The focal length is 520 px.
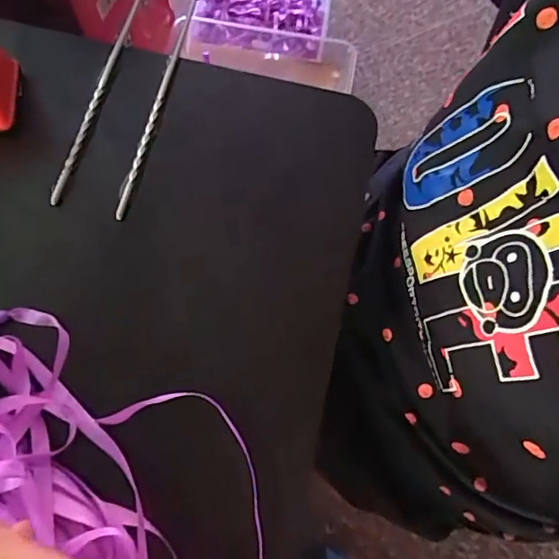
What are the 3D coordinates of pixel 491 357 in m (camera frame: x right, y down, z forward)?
(0.102, 0.035, 0.270)

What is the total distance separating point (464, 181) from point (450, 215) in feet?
0.068

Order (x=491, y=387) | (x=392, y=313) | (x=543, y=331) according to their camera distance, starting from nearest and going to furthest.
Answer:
(x=543, y=331) → (x=491, y=387) → (x=392, y=313)

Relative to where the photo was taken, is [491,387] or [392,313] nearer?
[491,387]

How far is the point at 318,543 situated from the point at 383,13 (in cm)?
127.8

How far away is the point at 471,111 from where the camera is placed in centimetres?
28.7

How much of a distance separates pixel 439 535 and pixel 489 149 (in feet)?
1.240

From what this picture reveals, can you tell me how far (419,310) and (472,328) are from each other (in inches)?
2.07

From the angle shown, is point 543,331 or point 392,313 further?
point 392,313

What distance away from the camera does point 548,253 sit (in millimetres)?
239

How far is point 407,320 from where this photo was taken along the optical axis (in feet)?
1.427

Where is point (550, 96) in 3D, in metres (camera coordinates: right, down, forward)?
(0.122, -0.085, 0.236)

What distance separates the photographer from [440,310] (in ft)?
1.001

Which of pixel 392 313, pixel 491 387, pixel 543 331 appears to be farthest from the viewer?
pixel 392 313

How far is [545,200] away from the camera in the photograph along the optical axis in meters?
0.244

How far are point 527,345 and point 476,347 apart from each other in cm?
2.9

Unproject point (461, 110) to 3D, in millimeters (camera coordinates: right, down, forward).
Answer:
(102, -98, 293)

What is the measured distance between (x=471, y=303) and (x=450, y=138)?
9.6cm

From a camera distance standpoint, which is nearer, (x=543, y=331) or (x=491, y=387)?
(x=543, y=331)

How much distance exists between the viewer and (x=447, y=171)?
0.301m

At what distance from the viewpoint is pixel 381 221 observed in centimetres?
43.7

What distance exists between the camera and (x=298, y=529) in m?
1.022

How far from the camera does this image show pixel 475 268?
279 mm
